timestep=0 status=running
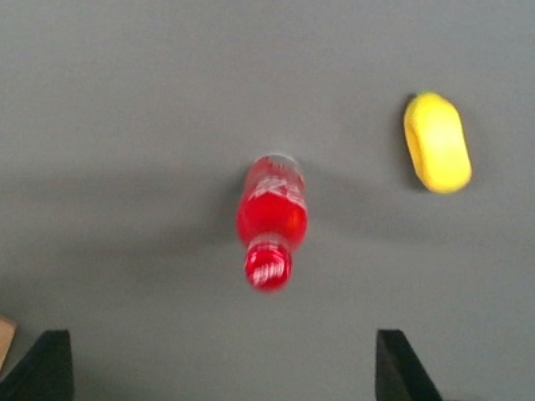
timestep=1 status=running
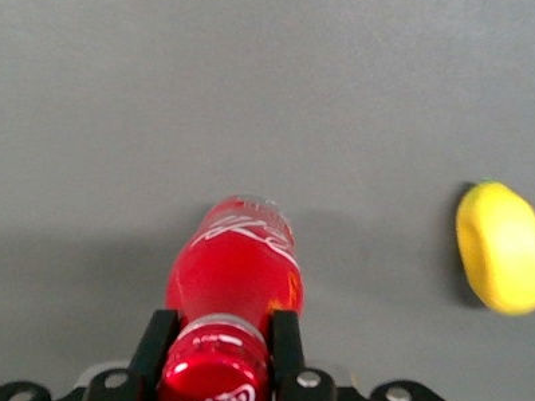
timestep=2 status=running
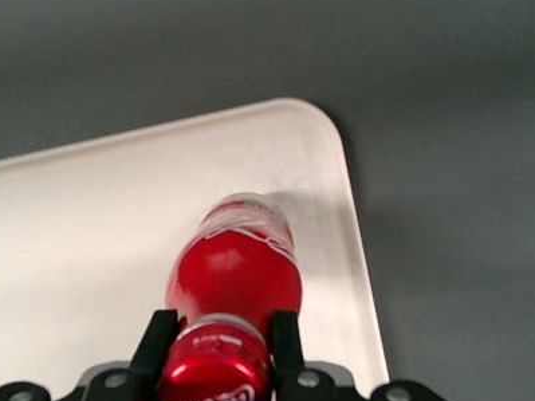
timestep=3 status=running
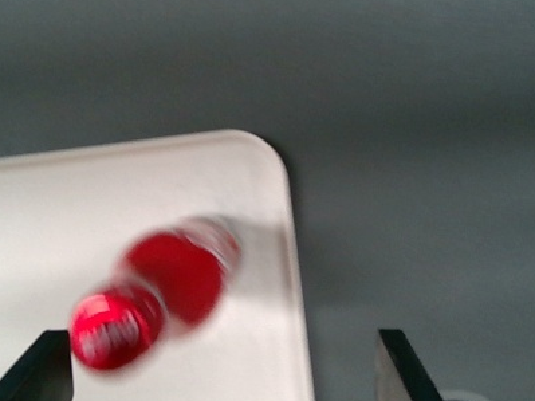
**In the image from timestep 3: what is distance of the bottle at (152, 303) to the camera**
20.3 cm

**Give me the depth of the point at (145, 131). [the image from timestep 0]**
45.6 cm

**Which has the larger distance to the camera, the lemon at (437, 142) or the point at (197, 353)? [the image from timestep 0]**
The point at (197, 353)

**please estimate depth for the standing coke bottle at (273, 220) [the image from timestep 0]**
33.8 cm

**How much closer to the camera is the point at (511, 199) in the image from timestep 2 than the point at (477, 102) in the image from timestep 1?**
4.9 cm

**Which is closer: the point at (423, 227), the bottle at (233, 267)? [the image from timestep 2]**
The bottle at (233, 267)

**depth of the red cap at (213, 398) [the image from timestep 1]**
11.8 cm

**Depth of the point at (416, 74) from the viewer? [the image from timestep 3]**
34.5 cm

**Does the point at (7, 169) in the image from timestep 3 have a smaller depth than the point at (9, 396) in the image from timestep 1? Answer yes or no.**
No

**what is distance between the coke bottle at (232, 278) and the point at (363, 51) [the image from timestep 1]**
24.7 cm

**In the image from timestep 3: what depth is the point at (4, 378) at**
11.5 cm

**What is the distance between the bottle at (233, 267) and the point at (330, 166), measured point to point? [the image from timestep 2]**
15.9 cm

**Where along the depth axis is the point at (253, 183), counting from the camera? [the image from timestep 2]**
32.5 cm

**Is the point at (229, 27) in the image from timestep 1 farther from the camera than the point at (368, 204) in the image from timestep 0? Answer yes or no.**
No

